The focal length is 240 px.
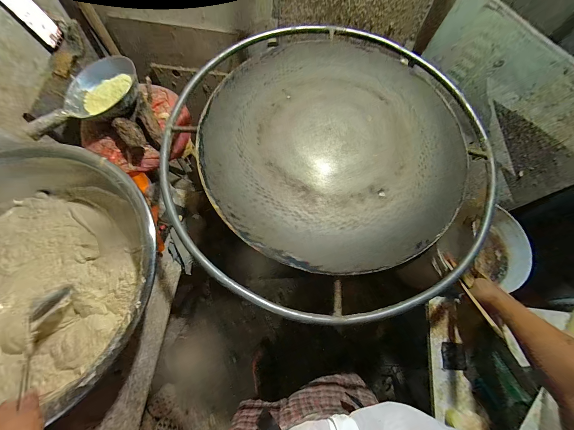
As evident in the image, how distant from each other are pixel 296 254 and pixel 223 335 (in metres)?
0.96

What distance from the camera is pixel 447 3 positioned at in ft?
2.48

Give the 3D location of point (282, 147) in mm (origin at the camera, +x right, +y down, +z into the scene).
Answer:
(-10, -160, 577)

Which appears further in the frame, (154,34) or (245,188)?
(154,34)

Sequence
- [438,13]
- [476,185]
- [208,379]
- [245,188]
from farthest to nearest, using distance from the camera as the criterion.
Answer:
[208,379] → [438,13] → [476,185] → [245,188]

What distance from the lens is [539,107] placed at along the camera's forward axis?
680 mm

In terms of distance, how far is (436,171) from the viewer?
56.5 centimetres

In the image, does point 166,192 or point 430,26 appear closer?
point 166,192

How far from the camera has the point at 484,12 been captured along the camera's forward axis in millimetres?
692

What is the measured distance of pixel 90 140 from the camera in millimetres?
734

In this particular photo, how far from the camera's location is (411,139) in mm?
597

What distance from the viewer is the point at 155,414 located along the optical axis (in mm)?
1027

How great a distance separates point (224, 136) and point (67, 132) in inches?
26.19

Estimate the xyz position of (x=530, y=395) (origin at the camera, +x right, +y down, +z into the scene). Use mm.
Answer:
(584, 433, 582)

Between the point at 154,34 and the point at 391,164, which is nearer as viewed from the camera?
the point at 391,164

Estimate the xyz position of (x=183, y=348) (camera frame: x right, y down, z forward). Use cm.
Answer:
(-48.9, 63.2, 115.2)

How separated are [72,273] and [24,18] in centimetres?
75.3

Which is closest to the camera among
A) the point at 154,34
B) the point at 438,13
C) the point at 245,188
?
the point at 245,188

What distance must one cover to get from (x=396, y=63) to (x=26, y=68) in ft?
3.56

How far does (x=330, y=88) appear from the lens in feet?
2.09

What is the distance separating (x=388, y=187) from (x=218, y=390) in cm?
121.5

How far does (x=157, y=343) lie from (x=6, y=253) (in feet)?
1.46

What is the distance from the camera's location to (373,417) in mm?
254
